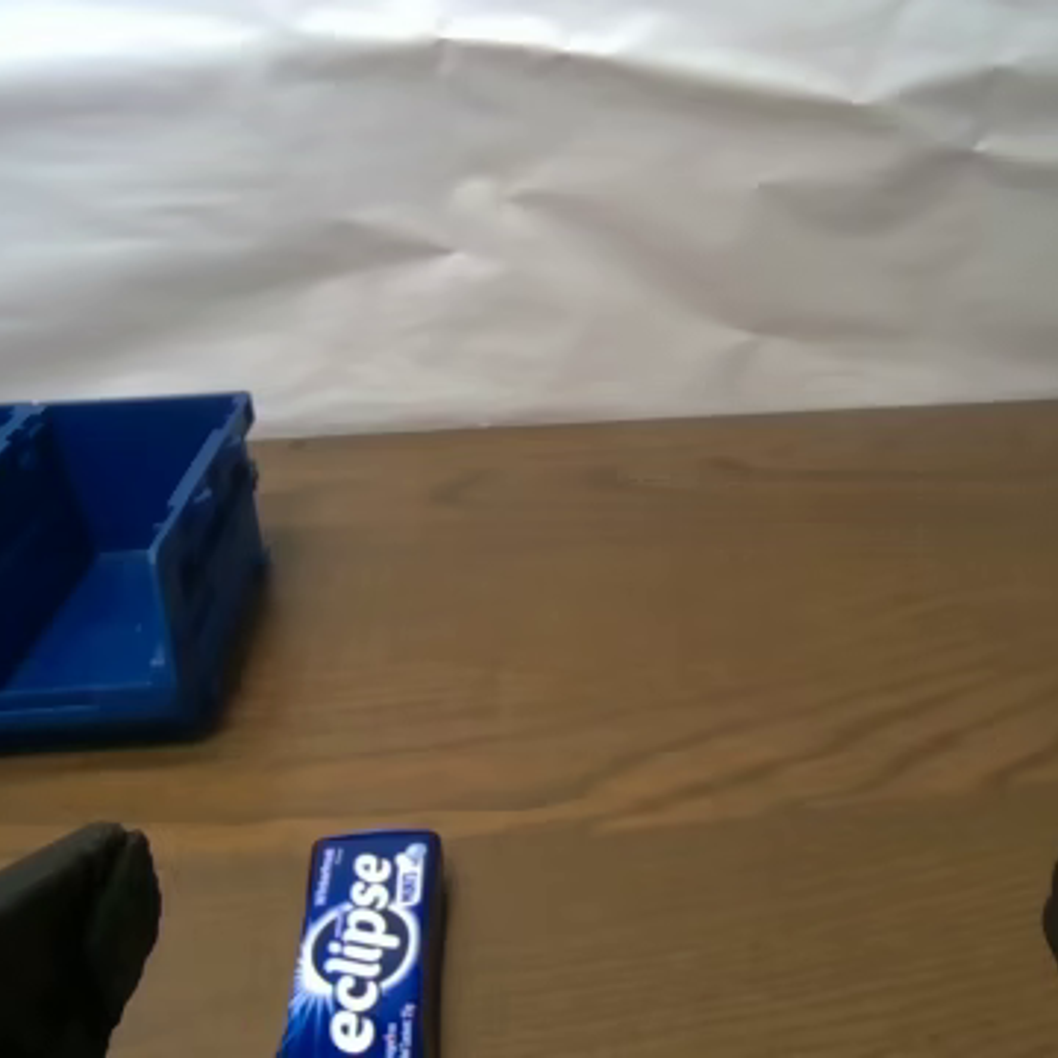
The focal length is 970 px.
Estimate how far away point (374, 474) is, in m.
0.564
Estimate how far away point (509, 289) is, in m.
0.577
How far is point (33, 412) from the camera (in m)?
0.430
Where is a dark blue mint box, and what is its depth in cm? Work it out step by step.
Pixel: (365, 980)
Endpoints: (300, 942), (438, 948)
Apparent size = sqrt((438 - 300)**2 + (948 - 942)**2) = 138 px
True size ~ 3.7 cm
Distance from the camera = focal length * true size / apparent size = 970 * 3.7 / 138 = 26.0 cm
